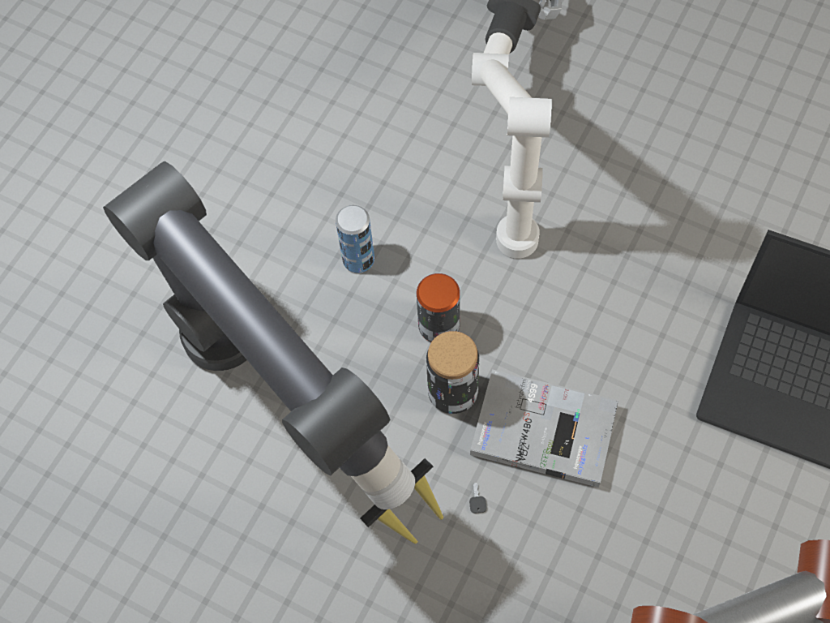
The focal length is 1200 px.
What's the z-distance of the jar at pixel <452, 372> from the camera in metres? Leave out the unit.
1.72
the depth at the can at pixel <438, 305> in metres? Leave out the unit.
1.80
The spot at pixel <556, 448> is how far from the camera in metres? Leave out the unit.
1.80
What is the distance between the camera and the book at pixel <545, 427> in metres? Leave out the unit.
1.81
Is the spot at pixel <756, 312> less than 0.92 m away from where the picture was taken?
nope
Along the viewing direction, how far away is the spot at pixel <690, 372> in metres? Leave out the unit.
1.87
